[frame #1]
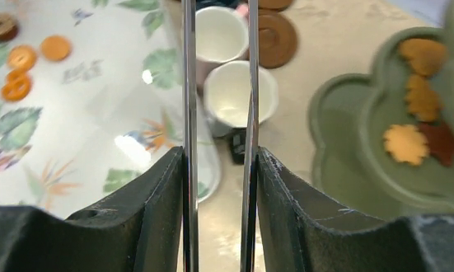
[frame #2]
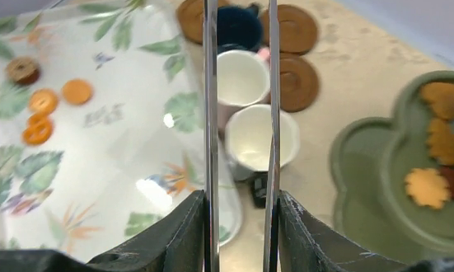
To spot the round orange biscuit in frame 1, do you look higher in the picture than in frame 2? yes
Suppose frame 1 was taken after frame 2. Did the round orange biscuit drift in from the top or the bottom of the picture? the bottom
